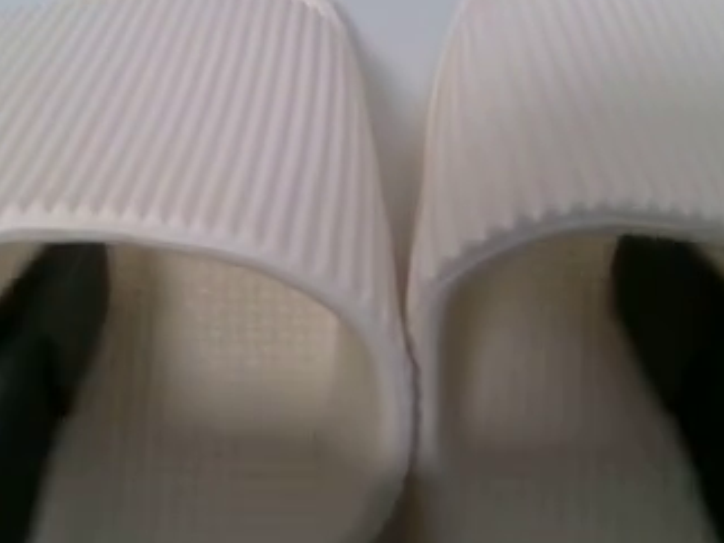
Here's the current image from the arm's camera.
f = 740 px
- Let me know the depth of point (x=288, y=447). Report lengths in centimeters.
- 14 cm
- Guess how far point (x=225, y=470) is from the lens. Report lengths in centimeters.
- 14 cm
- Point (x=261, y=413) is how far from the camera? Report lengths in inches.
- 6 in
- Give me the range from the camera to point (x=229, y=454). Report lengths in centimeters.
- 14 cm
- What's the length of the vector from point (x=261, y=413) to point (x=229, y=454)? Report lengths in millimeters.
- 10 mm
